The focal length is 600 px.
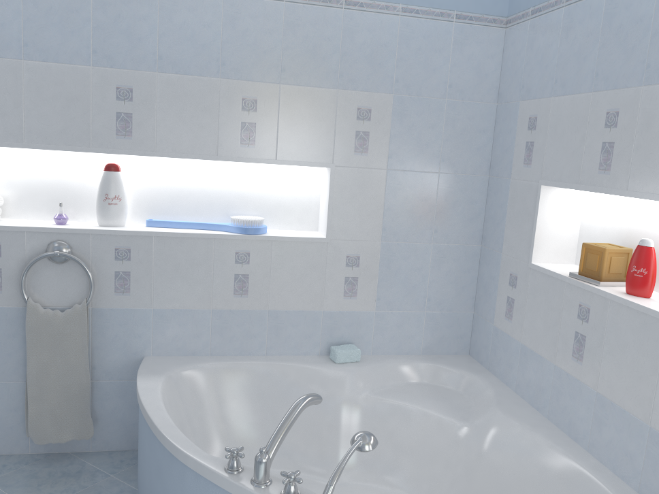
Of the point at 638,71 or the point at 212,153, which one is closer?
the point at 638,71

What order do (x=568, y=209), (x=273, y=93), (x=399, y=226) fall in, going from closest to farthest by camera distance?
1. (x=568, y=209)
2. (x=273, y=93)
3. (x=399, y=226)

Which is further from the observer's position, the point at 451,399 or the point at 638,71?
the point at 451,399

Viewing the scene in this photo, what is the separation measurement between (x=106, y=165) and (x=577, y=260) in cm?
202

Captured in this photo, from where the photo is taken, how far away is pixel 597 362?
2024 millimetres

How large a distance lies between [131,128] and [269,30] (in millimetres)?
706

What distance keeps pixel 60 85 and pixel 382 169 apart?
4.54 ft

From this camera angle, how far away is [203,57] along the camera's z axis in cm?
251

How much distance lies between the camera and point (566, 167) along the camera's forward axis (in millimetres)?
2239

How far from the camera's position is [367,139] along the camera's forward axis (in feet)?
8.87

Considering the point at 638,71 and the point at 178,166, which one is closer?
the point at 638,71

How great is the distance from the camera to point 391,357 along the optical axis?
2876 mm

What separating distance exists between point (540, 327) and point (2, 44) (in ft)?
7.79

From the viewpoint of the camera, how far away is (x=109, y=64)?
8.02 feet

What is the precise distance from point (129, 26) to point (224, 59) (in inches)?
15.3

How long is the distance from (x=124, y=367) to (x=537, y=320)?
5.81 ft

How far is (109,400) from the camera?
268 cm

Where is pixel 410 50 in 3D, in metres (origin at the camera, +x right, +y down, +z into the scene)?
(0.36, -0.87, 2.67)

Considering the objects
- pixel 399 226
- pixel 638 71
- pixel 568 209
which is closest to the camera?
pixel 638 71

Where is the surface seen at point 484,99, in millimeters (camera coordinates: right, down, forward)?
(713, -678, 2780)

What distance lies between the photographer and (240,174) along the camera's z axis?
2.81 meters

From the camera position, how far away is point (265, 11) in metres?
2.53

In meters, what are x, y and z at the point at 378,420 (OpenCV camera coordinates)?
(0.21, 0.75, 2.60)
